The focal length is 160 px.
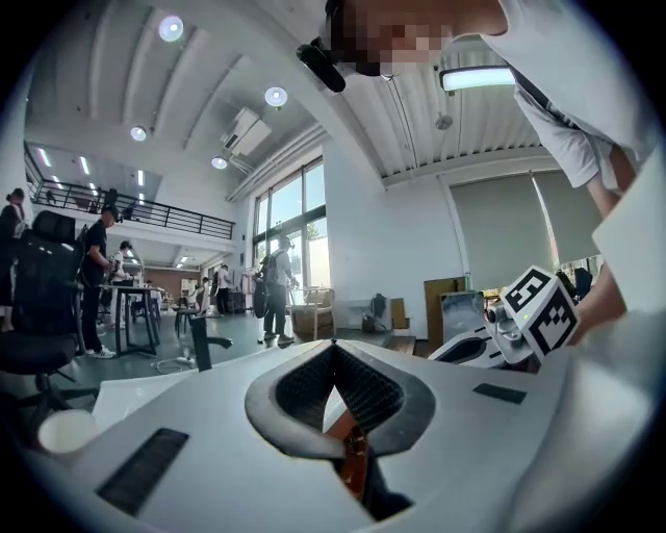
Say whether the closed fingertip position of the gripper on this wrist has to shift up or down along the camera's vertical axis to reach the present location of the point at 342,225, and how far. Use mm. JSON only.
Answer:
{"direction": "up", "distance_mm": 927}

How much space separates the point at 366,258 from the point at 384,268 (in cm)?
40.2

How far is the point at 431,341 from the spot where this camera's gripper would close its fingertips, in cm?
297.4

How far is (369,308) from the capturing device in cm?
284.4

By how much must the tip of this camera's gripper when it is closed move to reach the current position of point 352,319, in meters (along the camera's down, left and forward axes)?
(1.029, -0.382, 2.914)

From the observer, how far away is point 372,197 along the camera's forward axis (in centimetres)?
306.4

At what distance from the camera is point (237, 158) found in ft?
13.855

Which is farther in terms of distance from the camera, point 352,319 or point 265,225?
point 265,225

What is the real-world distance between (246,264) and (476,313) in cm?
590.8

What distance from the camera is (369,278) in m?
3.037

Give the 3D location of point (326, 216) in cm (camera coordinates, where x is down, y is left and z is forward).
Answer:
(-116.7, 15.4, 363.7)

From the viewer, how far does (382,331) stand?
258.2 centimetres

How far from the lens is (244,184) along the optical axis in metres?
4.686

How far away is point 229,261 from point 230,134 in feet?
14.453

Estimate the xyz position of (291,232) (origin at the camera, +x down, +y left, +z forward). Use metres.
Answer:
(-0.937, 1.182, 4.419)

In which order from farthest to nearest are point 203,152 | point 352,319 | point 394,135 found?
point 203,152
point 352,319
point 394,135

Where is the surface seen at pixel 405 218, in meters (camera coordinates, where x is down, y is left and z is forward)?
(-0.881, -1.361, 2.729)

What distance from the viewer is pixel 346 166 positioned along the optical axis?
3384 millimetres

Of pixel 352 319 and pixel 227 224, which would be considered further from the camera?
pixel 227 224

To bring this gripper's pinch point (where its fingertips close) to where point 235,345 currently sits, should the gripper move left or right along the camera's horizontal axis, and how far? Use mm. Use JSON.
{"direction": "left", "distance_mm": 1660}

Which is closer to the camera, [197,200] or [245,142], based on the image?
[245,142]

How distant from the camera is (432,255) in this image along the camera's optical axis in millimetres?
2477

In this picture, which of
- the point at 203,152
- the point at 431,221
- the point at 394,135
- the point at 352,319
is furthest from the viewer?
the point at 203,152

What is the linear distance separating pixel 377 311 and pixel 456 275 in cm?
151.7

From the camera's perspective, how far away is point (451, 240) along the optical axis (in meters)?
2.313

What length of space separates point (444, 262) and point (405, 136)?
2186 millimetres

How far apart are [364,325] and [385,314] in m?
0.426
